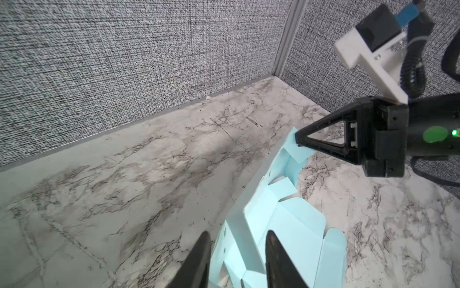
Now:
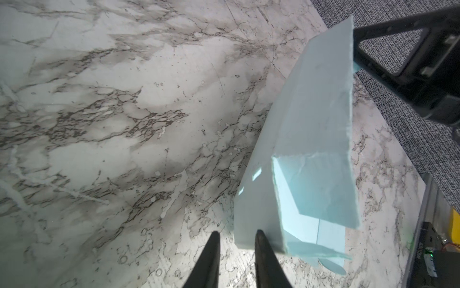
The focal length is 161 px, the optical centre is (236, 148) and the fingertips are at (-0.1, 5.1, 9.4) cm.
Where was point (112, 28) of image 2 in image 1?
[158, 195]
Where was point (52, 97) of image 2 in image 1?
[133, 267]
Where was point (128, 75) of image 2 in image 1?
[172, 226]
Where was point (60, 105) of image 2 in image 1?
[138, 271]
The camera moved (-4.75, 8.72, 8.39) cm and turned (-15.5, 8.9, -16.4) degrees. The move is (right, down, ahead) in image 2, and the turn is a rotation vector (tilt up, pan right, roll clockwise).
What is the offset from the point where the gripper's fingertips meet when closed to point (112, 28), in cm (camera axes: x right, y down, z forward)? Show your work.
In image 1: (158, 195)
Lens distortion: small, but non-square pixels can throw off triangulation
Depth ≈ 19.3 cm
Right of the camera ≈ -15.0 cm
Down from the camera ≈ -13.4 cm
Offset = (right, down, depth) − fingertips = (-15.0, -13.4, 19.3) − (-0.1, 5.1, 9.4) = (-14.9, -18.5, 9.9) cm
Between the fingers? no
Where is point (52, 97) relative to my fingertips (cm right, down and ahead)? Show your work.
In image 1: (133, 267)
Lens distortion: small, but non-square pixels can throw off triangulation
Depth ≈ 14.7 cm
Right of the camera ≈ -16.9 cm
Down from the camera ≈ -4.3 cm
Offset = (right, down, depth) − fingertips = (-16.9, -4.3, 14.7) − (-0.1, 5.1, 9.4) = (-16.8, -9.4, 5.3) cm
Between the fingers? no
